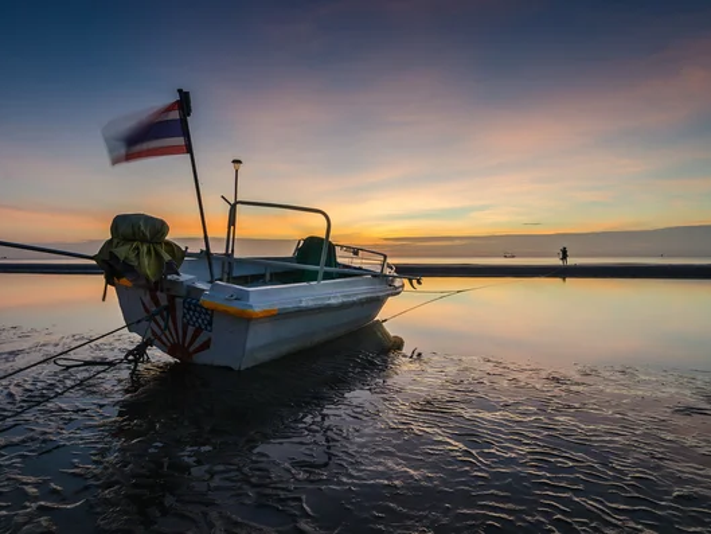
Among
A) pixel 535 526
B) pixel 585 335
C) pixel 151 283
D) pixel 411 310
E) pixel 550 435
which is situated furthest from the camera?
pixel 411 310

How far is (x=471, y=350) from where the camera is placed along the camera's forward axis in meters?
9.05

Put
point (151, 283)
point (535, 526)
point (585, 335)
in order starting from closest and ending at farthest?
point (535, 526) → point (151, 283) → point (585, 335)

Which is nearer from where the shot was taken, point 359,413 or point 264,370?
point 359,413

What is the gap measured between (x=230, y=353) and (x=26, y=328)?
8.02 m

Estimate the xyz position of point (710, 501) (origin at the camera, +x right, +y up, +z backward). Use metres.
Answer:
(2.88, -1.91, -3.36)

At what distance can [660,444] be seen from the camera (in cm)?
435

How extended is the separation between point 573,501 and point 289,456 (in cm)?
251

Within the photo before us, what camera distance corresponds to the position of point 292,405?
5.46 meters

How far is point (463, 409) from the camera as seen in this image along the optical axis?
5315 mm

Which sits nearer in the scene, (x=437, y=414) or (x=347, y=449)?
(x=347, y=449)

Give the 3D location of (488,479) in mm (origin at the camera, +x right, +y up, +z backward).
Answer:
(1170, -1879, -3587)

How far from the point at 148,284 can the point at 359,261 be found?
33.0 feet

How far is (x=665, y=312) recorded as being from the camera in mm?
14266

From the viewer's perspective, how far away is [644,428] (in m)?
4.75

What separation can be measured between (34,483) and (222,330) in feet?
9.72

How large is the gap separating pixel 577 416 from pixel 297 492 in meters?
3.71

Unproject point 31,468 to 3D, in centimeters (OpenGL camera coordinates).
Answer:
(-296, -184, -358)

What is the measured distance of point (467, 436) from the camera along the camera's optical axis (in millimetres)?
4473

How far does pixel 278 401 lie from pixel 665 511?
4.20m

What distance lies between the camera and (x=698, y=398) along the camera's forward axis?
582cm

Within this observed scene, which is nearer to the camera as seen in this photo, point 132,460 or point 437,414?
point 132,460

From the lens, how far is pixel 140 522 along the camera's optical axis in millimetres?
2900
